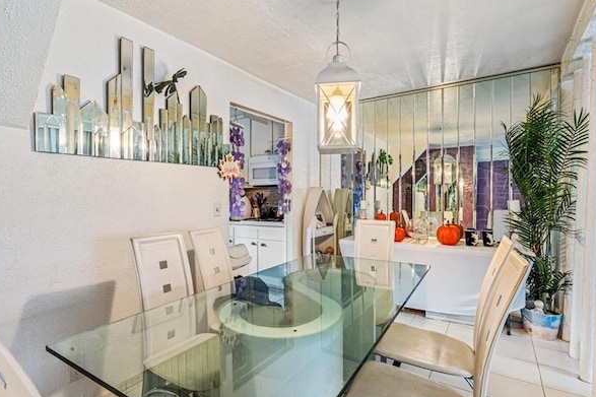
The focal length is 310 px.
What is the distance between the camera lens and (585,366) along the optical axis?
7.14 feet

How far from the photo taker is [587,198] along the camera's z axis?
2183 millimetres

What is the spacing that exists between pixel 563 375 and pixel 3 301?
356 cm

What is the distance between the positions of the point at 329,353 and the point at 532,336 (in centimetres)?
258

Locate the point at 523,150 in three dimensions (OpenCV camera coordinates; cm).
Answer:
(207, -44, 288)

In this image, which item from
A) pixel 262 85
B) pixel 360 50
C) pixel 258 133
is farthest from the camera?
pixel 258 133

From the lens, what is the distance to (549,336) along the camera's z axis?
9.02 ft

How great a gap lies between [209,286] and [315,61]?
2231mm

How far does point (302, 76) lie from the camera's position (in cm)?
341

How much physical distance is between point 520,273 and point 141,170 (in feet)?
7.58

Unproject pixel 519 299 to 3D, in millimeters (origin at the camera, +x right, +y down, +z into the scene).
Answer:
(1951, 887, 2765)

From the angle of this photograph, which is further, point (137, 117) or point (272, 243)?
point (272, 243)

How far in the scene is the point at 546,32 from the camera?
2524 millimetres

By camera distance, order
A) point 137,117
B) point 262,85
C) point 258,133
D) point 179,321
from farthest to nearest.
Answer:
point 258,133
point 262,85
point 137,117
point 179,321

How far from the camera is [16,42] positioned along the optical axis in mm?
1478

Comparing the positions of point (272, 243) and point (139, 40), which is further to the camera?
point (272, 243)

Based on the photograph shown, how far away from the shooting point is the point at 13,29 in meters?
1.43

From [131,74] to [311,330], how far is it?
81.5 inches

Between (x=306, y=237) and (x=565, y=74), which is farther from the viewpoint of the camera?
(x=306, y=237)

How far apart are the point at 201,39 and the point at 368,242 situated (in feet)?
7.43

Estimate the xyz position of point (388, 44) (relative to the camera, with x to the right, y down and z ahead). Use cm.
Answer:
(77, -132, 269)

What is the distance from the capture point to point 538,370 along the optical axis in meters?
2.30

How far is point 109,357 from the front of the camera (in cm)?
124
